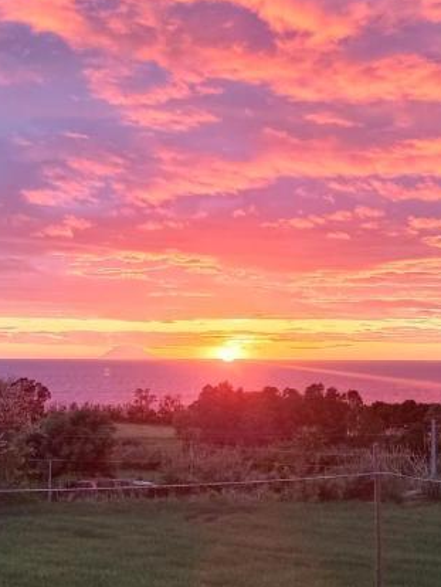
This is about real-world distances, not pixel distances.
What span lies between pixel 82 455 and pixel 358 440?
33.5 ft

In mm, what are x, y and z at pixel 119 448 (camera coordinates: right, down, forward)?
(-2980, 4619, 27548)

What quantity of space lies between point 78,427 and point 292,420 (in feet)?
31.6

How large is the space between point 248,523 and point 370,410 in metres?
17.6

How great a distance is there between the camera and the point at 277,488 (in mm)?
24008

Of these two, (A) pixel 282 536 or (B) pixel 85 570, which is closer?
(B) pixel 85 570

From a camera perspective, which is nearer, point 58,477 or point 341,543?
point 341,543

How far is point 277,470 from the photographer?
2564 centimetres

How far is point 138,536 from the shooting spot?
663 inches

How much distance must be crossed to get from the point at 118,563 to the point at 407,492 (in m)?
11.1

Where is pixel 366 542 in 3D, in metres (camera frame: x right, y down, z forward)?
(2.55, 4.37, 16.37)

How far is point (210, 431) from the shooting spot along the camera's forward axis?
111ft

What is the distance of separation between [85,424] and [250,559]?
13.5 metres

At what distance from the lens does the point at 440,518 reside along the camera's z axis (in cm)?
1962

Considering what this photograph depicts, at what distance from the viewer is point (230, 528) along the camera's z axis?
18.2m

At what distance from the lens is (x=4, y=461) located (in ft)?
75.1

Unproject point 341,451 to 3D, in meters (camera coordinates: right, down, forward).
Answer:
(3.56, 4.71, 27.85)

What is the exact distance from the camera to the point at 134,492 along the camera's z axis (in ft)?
75.1

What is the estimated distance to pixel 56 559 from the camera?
14.4 meters

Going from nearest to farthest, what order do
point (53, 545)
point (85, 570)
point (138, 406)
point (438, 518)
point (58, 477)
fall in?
1. point (85, 570)
2. point (53, 545)
3. point (438, 518)
4. point (58, 477)
5. point (138, 406)

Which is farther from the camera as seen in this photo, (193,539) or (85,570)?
(193,539)

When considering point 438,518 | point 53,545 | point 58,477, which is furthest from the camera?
point 58,477

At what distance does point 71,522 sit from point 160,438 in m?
13.2
